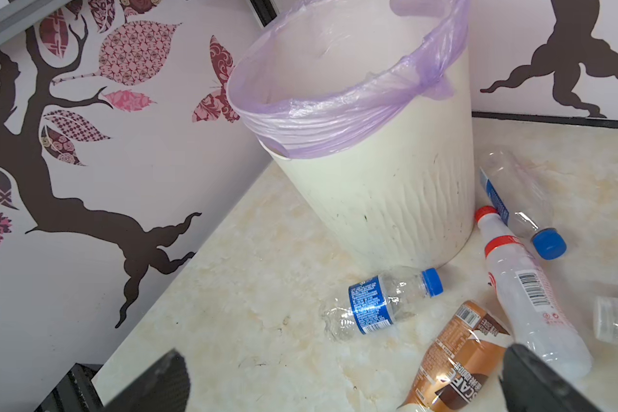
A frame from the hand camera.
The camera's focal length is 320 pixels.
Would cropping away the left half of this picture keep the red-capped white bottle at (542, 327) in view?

Yes.

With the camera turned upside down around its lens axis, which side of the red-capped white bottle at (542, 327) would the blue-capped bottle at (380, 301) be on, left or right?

Right.

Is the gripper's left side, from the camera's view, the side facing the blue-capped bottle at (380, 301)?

No.

